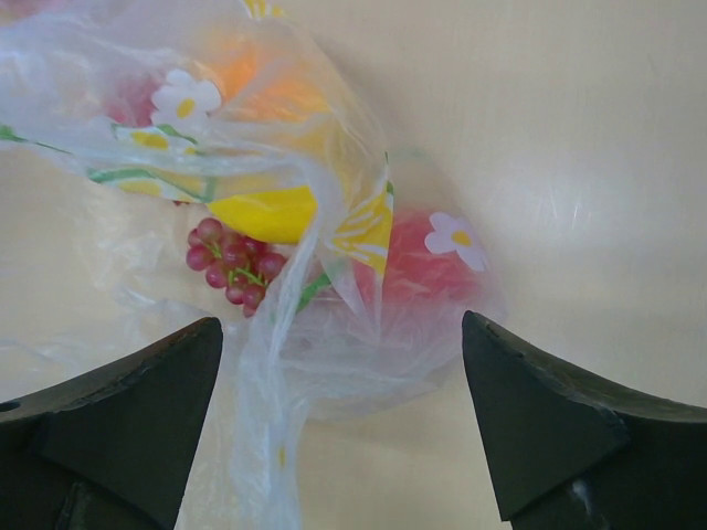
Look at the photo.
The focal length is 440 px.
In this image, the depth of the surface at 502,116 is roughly 0.29 metres.
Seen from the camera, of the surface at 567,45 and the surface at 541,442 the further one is the surface at 567,45.
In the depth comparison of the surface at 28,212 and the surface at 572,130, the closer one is the surface at 572,130.
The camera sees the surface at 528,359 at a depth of 0.10 metres.
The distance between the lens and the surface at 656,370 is 0.27 metres.
